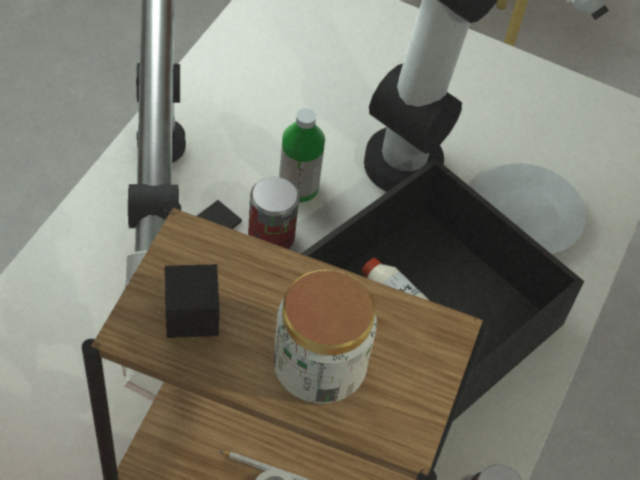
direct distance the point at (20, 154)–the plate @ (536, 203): 1.43 m
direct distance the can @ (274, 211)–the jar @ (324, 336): 0.79 m
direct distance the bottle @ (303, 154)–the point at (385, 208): 0.15 m
